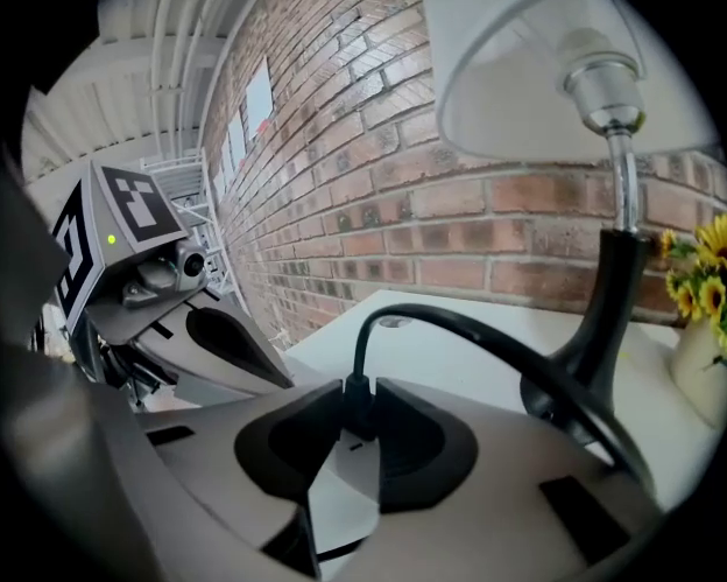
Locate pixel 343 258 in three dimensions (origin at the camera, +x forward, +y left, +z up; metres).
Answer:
(0.437, 0.052, 0.083)

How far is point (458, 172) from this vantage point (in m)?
0.209

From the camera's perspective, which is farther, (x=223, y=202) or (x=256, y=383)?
(x=223, y=202)

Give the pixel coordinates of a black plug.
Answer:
(358, 400)

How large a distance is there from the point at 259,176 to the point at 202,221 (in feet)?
5.512

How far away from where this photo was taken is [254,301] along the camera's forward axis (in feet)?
4.132

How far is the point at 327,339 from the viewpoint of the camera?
0.247 metres

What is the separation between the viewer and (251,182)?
2.019 feet

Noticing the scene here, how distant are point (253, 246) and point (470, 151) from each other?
996 mm

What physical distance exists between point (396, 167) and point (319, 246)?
29.2cm

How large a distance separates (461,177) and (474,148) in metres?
0.046

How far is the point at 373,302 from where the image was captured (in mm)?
337

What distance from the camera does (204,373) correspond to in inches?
2.72

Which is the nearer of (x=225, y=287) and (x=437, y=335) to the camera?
(x=437, y=335)

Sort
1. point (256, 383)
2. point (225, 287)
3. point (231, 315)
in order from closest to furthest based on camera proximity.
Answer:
point (256, 383)
point (231, 315)
point (225, 287)

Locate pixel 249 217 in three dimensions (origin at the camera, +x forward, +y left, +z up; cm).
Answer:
(73.9, 56.1, 36.2)

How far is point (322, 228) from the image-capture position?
0.437 metres

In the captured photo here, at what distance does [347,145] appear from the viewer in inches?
11.60
